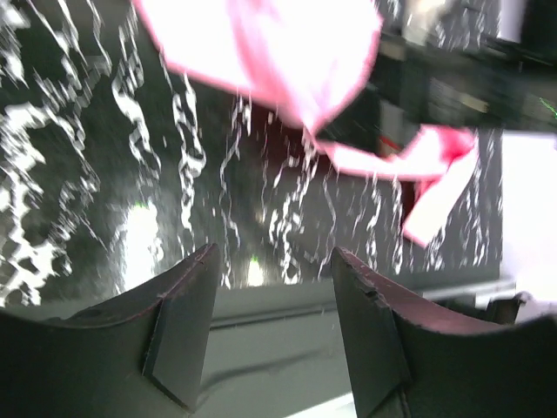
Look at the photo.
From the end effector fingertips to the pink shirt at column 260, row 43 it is 12.7 inches.
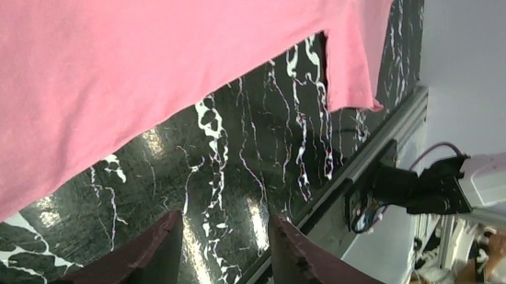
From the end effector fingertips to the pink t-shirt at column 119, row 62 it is 5.3 inches.
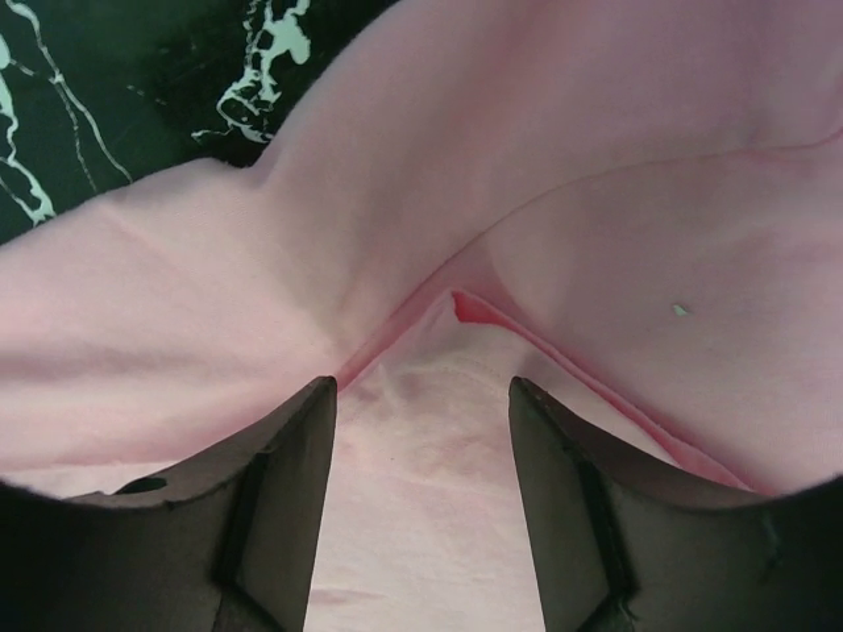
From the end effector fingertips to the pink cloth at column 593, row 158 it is 3.0 inches.
